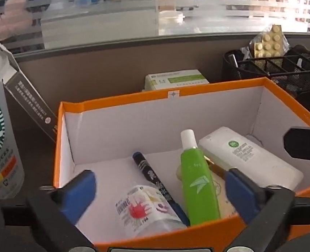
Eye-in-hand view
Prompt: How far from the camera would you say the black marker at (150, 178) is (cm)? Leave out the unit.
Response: 33.4

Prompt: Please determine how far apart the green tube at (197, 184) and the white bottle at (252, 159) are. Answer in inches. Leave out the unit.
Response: 2.8

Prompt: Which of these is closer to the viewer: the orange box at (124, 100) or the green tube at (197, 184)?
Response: green tube

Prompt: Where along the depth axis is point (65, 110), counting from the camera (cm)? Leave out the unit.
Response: 31.6

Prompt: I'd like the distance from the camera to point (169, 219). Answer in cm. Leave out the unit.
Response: 24.5

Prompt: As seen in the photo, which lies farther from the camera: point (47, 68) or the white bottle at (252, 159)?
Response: point (47, 68)

